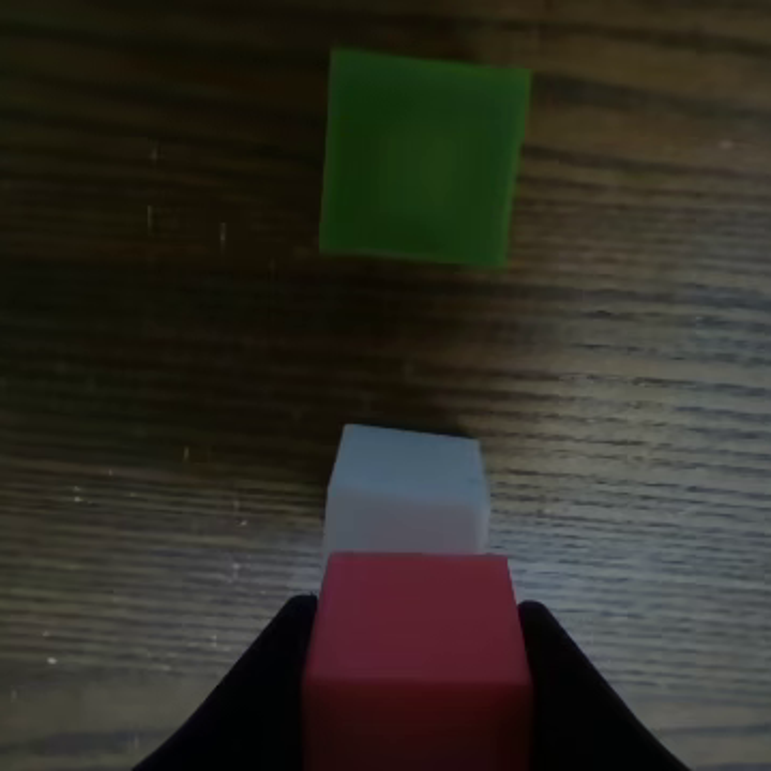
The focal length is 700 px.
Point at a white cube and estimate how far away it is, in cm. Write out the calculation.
Position in the image: (405, 493)
Endpoints: (328, 490), (487, 490)
Apparent size = 487 - 328 = 159 px
True size ≈ 2.6 cm
Distance = focal length · true size / apparent size = 700 · 2.6 / 159 = 11.4 cm
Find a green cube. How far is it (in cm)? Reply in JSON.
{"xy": [422, 157], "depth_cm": 9.2}
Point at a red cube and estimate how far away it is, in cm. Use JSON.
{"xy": [412, 669], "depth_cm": 7.7}
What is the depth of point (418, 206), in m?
0.094
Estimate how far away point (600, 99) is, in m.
0.115
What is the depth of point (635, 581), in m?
0.144
